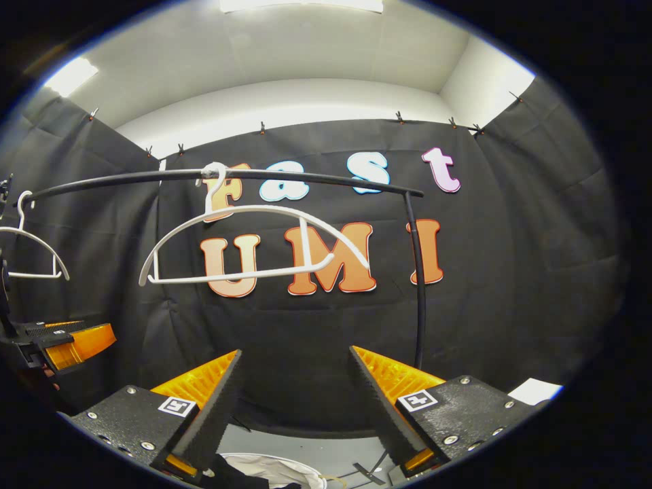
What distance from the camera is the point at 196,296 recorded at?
935 millimetres

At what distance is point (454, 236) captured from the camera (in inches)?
35.95

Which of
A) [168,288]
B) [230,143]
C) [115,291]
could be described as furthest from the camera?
[230,143]

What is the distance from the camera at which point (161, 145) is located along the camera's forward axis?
3.654 ft

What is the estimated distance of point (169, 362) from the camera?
76.0cm

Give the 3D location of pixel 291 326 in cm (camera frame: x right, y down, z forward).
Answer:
(-13.7, 39.7, 86.3)

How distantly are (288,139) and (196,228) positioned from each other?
0.773 m

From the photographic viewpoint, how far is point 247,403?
2.520 feet

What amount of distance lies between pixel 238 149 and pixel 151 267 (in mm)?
921

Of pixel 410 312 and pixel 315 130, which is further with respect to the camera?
pixel 315 130

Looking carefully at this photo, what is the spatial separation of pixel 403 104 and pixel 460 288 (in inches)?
52.65

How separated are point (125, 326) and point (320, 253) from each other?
1.034m

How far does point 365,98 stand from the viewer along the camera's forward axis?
1.155 metres

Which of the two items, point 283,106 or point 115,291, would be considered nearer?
point 115,291

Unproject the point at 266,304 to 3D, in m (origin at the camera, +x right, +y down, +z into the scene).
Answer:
(-0.254, 0.300, 0.893)

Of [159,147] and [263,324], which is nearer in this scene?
[263,324]

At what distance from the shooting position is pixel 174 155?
1.095m

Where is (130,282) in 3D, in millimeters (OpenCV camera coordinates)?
(-956, 211, 736)

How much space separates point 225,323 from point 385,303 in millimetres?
734

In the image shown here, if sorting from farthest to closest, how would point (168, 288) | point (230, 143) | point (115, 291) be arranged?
point (230, 143) > point (168, 288) > point (115, 291)

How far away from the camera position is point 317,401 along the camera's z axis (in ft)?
2.508

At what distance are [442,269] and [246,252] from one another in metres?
0.929

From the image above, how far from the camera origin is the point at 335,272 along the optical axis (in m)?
0.899
